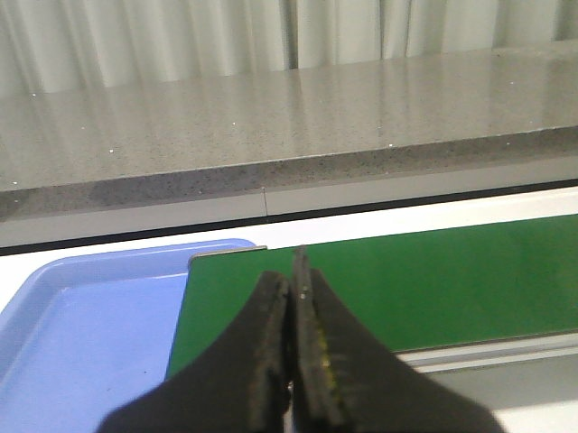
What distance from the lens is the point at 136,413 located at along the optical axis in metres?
0.061

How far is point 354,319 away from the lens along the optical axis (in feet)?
0.287

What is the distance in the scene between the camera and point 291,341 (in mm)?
99

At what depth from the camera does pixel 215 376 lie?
0.229ft

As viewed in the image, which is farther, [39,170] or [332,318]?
[39,170]

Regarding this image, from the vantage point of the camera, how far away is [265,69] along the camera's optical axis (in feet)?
3.672

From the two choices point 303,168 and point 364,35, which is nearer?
point 303,168

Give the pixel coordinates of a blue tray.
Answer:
(80, 333)

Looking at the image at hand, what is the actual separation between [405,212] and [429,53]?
0.716 m

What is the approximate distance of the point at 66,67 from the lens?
3.518 feet

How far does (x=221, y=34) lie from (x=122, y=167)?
0.579 m

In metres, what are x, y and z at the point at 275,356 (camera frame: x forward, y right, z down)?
(0.079, -0.003, 0.029)

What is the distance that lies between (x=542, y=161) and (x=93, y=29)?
3.184 ft

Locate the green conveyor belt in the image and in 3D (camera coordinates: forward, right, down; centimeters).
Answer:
[398,280], at (37.9, 9.3, 7.2)

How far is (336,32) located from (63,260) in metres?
0.841

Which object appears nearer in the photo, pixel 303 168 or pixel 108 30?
pixel 303 168

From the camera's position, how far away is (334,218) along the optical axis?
625 mm

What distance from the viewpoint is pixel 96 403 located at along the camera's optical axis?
14.65 inches

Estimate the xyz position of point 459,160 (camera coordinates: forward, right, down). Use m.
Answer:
(0.609, 0.232, -0.050)
